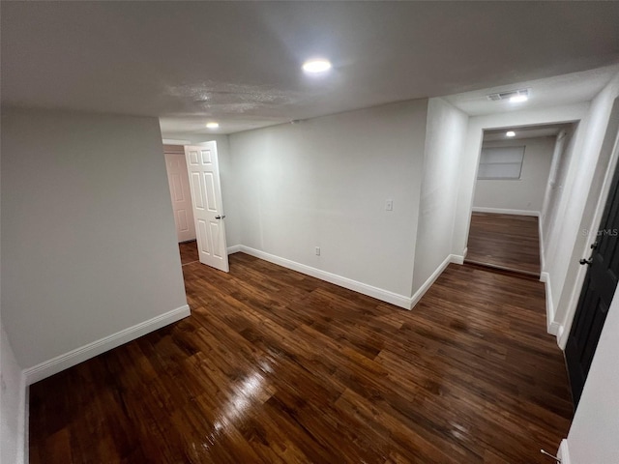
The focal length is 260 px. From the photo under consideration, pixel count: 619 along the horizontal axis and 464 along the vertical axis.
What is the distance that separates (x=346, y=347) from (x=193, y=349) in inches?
56.3

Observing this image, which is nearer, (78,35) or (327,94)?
(78,35)

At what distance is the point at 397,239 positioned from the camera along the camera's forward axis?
2.82 metres

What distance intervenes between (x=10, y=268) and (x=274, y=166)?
9.68 feet

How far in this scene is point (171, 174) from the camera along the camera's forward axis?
17.8ft

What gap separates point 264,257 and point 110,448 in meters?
3.18

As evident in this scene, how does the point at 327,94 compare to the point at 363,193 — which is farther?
the point at 363,193

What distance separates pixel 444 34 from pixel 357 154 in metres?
1.79

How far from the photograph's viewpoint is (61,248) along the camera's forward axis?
6.92 feet

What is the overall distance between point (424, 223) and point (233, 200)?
3464 millimetres

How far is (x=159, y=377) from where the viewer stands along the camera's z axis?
2092mm

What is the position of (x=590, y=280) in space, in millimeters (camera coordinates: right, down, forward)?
(2105, 366, 1917)

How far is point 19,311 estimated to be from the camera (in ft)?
6.50

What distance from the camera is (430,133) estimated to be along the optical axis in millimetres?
2529

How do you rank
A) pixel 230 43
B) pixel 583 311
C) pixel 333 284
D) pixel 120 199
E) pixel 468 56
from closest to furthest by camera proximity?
1. pixel 230 43
2. pixel 468 56
3. pixel 583 311
4. pixel 120 199
5. pixel 333 284

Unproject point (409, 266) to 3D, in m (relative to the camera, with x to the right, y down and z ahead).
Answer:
(1.10, 0.38, 2.80)

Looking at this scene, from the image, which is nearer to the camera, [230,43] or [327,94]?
[230,43]

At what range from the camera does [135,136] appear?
2352mm

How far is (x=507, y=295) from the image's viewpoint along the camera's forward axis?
319cm

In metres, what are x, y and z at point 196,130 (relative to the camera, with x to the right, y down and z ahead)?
(-1.72, -1.55, 3.89)

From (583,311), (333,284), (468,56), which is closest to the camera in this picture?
(468,56)

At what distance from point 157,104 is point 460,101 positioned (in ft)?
9.66

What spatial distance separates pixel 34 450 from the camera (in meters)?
1.57
